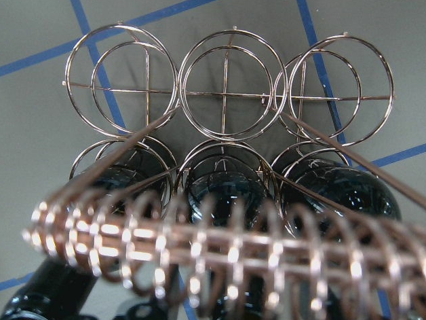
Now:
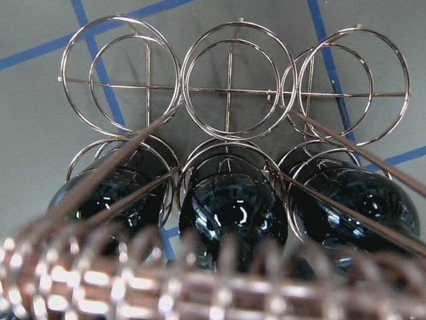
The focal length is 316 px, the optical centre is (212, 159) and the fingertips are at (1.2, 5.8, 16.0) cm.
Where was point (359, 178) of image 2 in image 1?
[346, 175]
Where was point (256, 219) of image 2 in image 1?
[248, 213]
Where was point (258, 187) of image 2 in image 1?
[251, 185]
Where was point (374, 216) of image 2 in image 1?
[358, 209]
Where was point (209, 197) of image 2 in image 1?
[205, 193]
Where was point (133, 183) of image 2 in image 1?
[133, 181]
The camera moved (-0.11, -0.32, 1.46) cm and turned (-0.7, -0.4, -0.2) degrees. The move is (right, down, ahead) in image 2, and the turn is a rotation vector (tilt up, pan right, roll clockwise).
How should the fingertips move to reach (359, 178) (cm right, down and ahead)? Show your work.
Same point in image 1: (346, 175)
Lens distortion: small
With the camera's turn undone = (346, 175) rotated by (0.7, 0.4, 0.2) degrees = (348, 172)
Shift in x = 348 - 359 = -11 px
Pixels from centre = 348 - 212 = 136 px
Depth = (focal length × move right - pixels from centre × move ahead) / shift = (316 × (-0.11) - 136 × 1.46) / (-11) = (-34.76 - 198.56) / (-11) = -233.32 / (-11) = 21.2 cm
Right of the camera = (x - centre x) × depth / focal length = (359 - 212) × 21.2 / 316 = 9.9 cm
Down from the camera = (y - centre y) × depth / focal length = (178 - 159) × 21.2 / 316 = 1.3 cm
From the fingertips = (right, down, depth) - fingertips = (9.9, 1.3, 21.2) - (1.2, 5.8, 16.0) = (8.7, -4.5, 5.2) cm
Between the fingers? no
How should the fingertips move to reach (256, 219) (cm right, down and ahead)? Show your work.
Same point in image 1: (248, 213)
Lens distortion: small
With the camera's turn undone = (248, 213) rotated by (0.7, 0.4, 0.2) degrees = (250, 209)
Shift in y = 209 - 219 = -10 px
Pixels from centre = 209 - 159 = 50 px
Depth = (focal length × move down - pixels from centre × move ahead) / shift = (316 × (-0.32) - 50 × 1.46) / (-10) = (-101.12 - 73) / (-10) = -174.12 / (-10) = 17.4 cm
Right of the camera = (x - centre x) × depth / focal length = (256 - 212) × 17.4 / 316 = 2.4 cm
Down from the camera = (y - centre y) × depth / focal length = (219 - 159) × 17.4 / 316 = 3.3 cm
From the fingertips = (right, down, depth) - fingertips = (2.4, 3.3, 17.4) - (1.2, 5.8, 16.0) = (1.2, -2.5, 1.4) cm
Between the fingers? no
